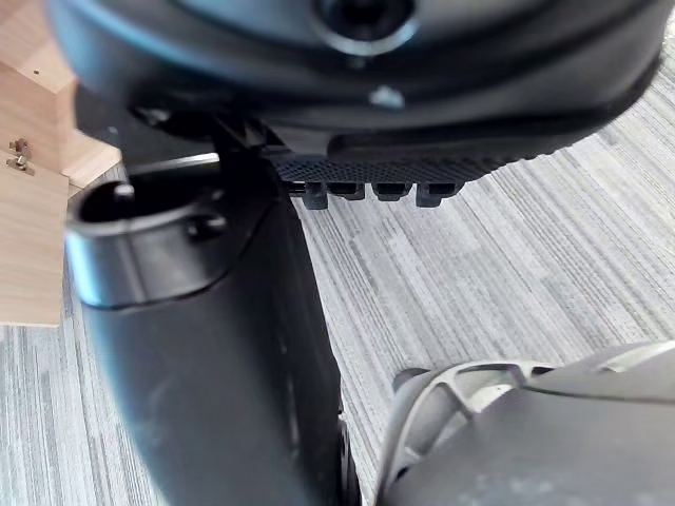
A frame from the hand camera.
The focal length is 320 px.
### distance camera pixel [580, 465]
Around 9.1cm.

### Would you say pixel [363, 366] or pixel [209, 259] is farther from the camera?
Pixel [363, 366].

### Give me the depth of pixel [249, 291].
Around 4.2cm.

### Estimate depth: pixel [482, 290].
Around 53.1cm.

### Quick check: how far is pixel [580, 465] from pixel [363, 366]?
Around 49.6cm.

